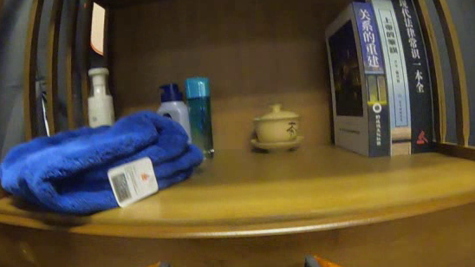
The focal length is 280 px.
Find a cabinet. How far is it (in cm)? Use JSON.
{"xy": [245, 255], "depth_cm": 17.8}
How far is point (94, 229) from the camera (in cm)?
18.8
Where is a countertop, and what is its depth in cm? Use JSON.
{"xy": [332, 185], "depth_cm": 24.3}
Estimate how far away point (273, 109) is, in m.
0.48
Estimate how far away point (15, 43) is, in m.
0.80
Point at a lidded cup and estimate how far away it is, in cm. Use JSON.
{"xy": [276, 127], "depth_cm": 45.2}
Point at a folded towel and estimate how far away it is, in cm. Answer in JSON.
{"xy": [98, 164], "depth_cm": 20.7}
